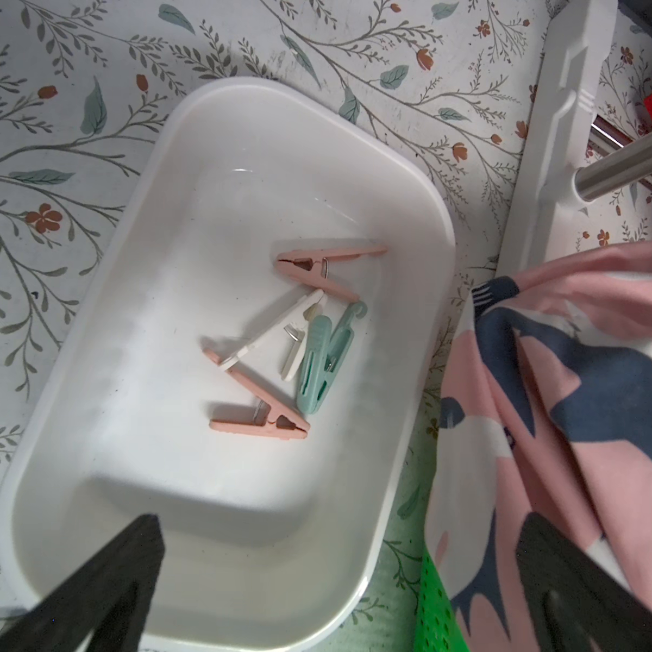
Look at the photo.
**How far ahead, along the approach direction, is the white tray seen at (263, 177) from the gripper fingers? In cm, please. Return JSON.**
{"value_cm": 18.8}

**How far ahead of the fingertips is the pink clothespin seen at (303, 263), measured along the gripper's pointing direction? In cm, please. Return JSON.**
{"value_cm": 16.9}

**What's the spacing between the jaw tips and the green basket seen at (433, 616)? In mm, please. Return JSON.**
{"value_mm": 192}

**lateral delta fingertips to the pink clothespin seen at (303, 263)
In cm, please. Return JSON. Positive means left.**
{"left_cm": 2.2}

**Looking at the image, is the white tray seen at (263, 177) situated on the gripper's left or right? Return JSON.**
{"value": "left"}

